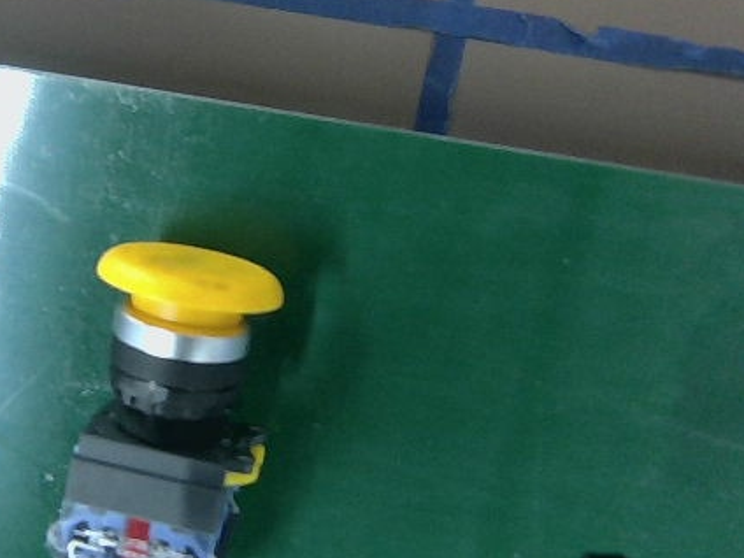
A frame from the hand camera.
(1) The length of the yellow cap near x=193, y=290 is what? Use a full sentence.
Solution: Measured along its longest side, the yellow cap near x=193, y=290 is about 39 millimeters.
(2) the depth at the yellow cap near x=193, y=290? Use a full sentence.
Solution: Along the camera's viewing axis, the yellow cap near x=193, y=290 is 163 millimeters out.
